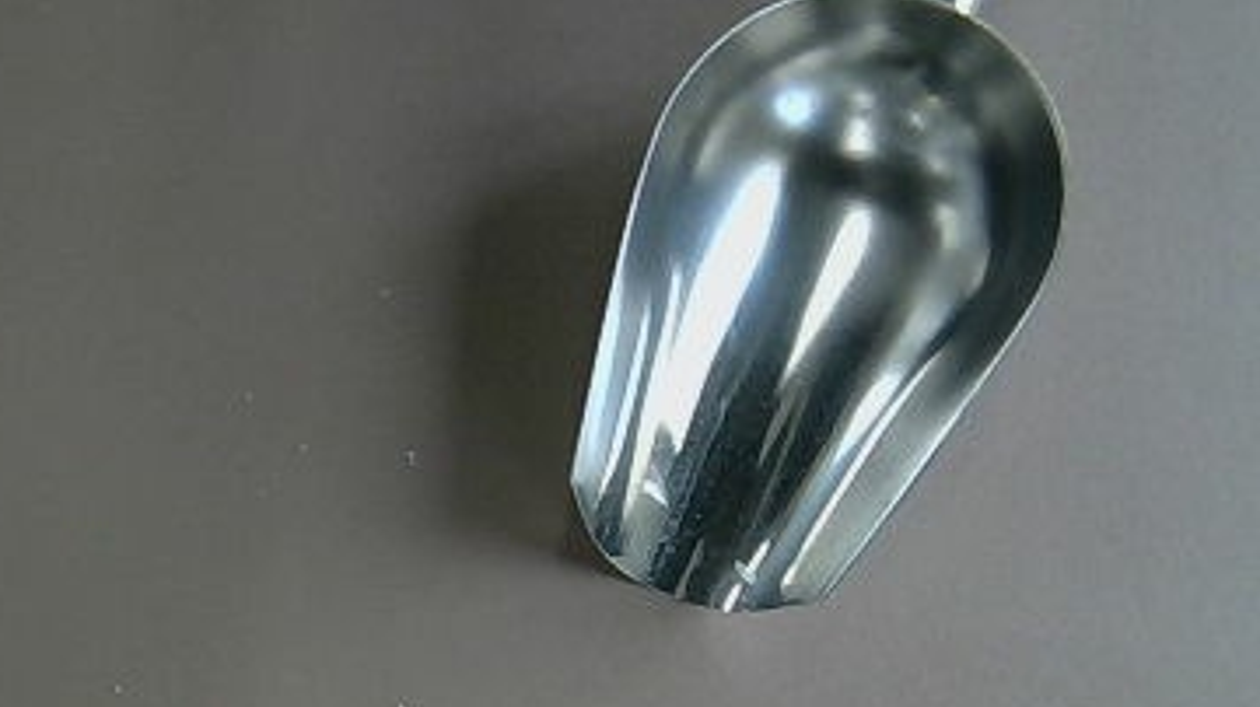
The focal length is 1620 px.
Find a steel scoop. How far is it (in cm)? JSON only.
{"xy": [852, 183], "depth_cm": 39.5}
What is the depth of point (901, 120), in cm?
38.8
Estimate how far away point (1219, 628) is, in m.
0.41
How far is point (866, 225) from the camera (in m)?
0.40
